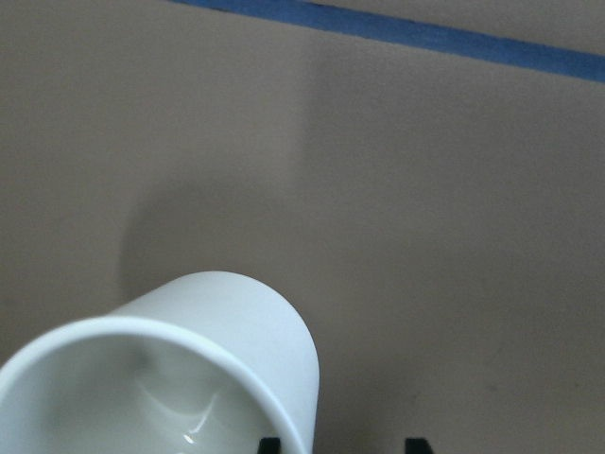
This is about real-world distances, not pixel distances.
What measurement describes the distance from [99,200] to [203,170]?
0.170 feet

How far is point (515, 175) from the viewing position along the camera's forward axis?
7.11 inches

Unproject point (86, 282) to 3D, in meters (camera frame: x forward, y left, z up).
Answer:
(0.206, 0.102, -0.027)

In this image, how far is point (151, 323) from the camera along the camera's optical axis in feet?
0.46

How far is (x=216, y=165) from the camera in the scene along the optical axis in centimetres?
19.4

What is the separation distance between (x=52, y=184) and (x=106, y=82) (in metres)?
0.05

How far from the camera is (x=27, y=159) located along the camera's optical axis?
8.02 inches

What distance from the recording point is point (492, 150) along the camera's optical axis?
0.18 meters

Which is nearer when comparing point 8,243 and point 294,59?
point 294,59

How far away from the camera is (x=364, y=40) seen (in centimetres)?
18.2

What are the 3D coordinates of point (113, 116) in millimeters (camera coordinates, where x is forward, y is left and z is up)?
(197, 86, 49)

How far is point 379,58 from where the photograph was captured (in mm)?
182

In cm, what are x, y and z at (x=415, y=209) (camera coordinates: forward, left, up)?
(18.6, -4.7, 0.7)

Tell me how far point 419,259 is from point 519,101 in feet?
0.25

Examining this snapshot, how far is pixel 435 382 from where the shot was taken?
19.1 centimetres

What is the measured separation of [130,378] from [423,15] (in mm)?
194

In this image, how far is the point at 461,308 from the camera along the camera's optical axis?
18.7 cm

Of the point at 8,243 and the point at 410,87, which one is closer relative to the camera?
the point at 410,87

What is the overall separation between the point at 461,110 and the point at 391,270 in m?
0.07

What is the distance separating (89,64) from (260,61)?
78mm

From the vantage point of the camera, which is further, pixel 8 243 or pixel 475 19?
pixel 8 243
